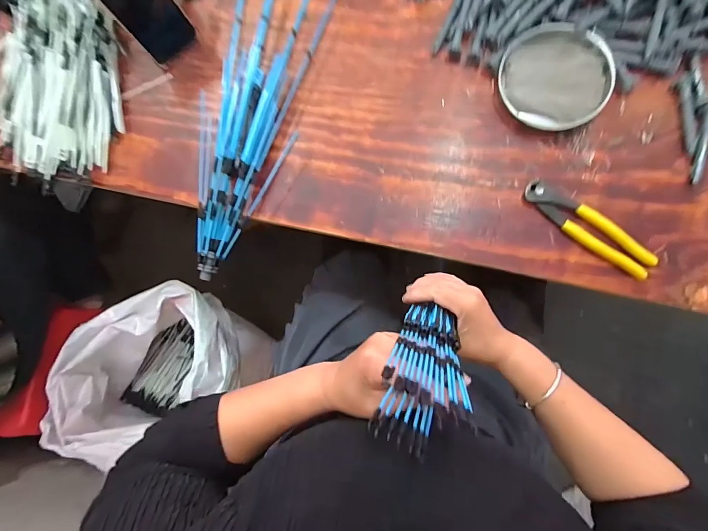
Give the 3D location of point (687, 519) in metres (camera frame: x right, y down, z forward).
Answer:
(0.284, 0.216, 0.285)

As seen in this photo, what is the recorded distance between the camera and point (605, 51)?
422 mm

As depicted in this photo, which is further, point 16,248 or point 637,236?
point 16,248

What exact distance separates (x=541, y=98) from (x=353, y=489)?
1.580ft

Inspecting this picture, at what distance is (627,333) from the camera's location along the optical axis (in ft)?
3.233

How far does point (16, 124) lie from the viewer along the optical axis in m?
0.518

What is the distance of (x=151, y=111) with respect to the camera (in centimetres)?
51.4

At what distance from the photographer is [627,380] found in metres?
1.004

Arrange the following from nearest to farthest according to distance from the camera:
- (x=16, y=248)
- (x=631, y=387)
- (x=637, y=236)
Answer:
(x=637, y=236), (x=16, y=248), (x=631, y=387)

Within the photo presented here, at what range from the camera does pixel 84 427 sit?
76.7 cm

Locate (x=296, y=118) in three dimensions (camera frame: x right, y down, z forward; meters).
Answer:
(-0.079, -0.204, 0.490)

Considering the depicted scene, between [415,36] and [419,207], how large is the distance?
0.244m

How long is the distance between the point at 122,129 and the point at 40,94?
113mm

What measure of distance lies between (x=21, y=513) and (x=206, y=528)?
0.956 m

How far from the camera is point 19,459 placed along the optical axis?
105.5 centimetres

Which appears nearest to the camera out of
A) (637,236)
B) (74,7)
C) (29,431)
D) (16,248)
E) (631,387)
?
(637,236)

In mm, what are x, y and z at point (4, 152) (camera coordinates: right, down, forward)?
(-512, -165, 530)

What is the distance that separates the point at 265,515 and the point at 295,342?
0.366 m

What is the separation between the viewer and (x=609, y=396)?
40.78 inches

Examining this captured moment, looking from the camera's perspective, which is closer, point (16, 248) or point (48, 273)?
point (16, 248)

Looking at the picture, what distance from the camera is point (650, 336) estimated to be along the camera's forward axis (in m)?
0.955

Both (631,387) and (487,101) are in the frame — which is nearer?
(487,101)

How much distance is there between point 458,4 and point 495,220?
291 mm
